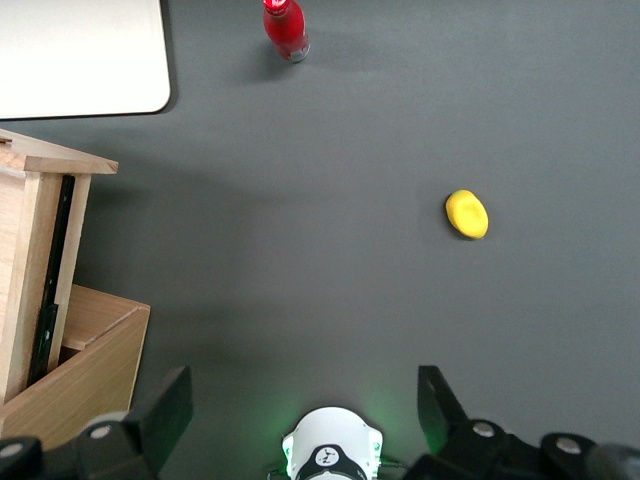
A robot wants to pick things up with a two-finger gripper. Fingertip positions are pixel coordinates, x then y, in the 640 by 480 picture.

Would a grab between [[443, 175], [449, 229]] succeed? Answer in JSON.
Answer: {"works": false, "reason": "slips"}

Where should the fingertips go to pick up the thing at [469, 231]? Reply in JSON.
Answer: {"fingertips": [[439, 221], [488, 206]]}

